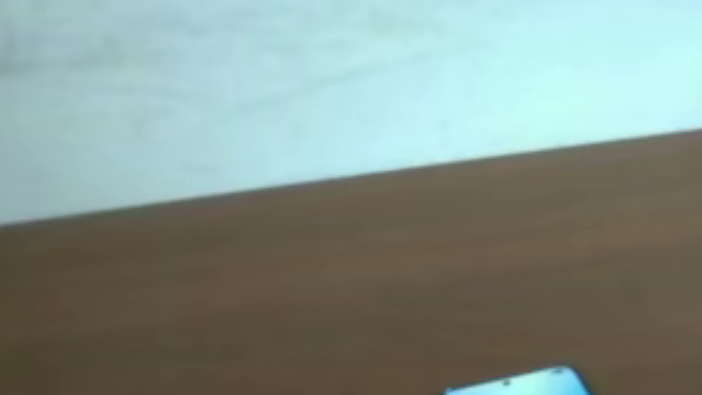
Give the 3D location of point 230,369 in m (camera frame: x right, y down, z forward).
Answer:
(-0.070, 0.100, 0.454)

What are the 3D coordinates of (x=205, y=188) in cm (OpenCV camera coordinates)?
(-11.3, -0.6, 62.7)

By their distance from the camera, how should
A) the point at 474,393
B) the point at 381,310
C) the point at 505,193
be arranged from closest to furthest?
1. the point at 474,393
2. the point at 381,310
3. the point at 505,193

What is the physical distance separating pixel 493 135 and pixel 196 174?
0.768 ft

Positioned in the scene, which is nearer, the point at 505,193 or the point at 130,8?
the point at 130,8

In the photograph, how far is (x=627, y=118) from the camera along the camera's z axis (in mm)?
634

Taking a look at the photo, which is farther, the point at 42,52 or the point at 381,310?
the point at 42,52

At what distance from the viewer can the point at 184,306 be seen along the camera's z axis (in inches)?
20.05

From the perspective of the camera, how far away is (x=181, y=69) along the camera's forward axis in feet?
1.894

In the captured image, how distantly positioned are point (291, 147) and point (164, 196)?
0.350 ft

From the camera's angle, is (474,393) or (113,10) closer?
(474,393)

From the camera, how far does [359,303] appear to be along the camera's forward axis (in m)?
0.494

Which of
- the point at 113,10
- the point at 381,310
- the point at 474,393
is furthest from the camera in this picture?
the point at 113,10

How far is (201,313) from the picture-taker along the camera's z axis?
50.2 centimetres

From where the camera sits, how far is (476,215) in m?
0.567

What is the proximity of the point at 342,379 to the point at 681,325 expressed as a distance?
0.197m

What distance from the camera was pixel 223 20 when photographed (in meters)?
0.564

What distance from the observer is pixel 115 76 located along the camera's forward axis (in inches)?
22.66

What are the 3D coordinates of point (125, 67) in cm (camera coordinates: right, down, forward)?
(-15.8, -9.0, 57.2)

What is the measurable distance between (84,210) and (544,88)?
0.369 m

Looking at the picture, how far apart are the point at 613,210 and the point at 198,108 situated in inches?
12.13

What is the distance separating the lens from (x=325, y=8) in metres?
0.567

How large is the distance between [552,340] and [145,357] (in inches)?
9.44
